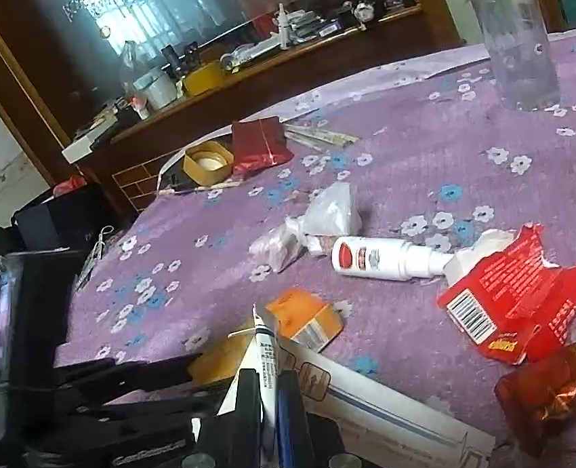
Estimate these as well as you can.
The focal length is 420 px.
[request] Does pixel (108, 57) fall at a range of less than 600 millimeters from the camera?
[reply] no
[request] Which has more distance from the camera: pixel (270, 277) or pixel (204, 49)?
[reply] pixel (204, 49)
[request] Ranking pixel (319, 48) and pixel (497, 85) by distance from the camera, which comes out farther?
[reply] pixel (319, 48)
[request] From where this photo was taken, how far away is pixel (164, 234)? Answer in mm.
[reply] 565
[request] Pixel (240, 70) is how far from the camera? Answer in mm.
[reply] 959
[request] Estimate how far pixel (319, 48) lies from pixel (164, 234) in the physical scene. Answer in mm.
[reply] 538
